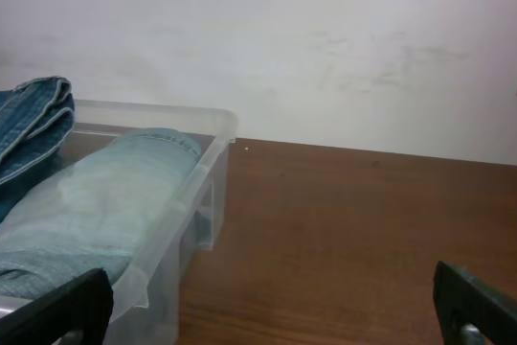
fingertip plane to the container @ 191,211 (meters): 0.11
sideways alignment to the denim @ 14,124 (meters): left: 0.23
fingertip-to-container lateral offset (meters): left: 0.05
the denim @ 14,124 distance along gripper axis (meters): 0.21
